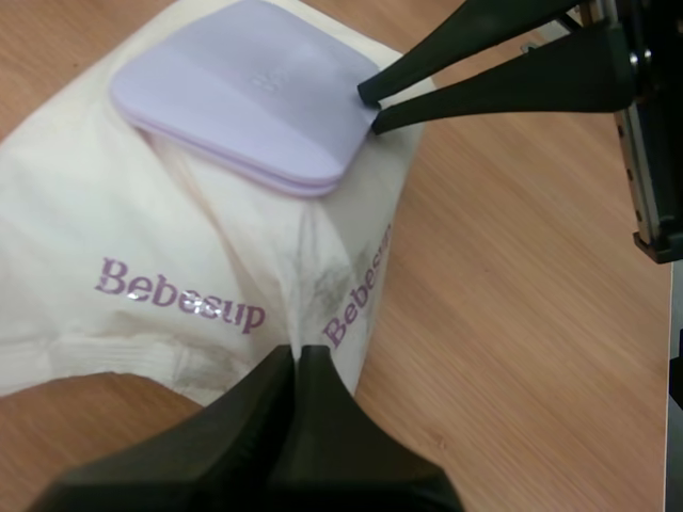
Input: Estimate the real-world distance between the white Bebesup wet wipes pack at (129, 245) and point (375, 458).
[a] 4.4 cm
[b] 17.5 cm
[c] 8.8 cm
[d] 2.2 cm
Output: c
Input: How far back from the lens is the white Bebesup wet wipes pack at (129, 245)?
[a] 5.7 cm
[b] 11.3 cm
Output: b
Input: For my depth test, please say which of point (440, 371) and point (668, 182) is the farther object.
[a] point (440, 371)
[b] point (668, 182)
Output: a
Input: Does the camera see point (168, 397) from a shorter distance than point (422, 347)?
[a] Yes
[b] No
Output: a
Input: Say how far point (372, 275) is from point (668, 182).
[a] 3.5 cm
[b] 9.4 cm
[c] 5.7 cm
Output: b
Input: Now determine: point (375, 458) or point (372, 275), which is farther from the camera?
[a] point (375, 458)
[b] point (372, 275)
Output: b
